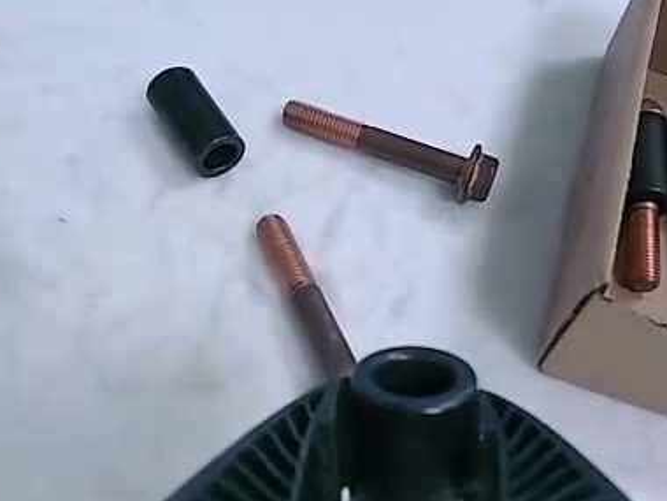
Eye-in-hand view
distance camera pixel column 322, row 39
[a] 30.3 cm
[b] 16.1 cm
[a] 30.3 cm
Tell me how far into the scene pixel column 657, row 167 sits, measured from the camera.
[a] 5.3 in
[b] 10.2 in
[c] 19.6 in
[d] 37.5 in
[b] 10.2 in
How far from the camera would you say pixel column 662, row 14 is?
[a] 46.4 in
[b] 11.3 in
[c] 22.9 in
[b] 11.3 in
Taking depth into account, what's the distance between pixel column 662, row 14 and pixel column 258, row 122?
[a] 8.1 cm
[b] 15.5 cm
[b] 15.5 cm
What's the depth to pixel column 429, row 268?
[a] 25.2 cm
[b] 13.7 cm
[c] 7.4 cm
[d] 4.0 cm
[a] 25.2 cm
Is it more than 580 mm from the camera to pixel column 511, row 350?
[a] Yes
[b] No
[b] No
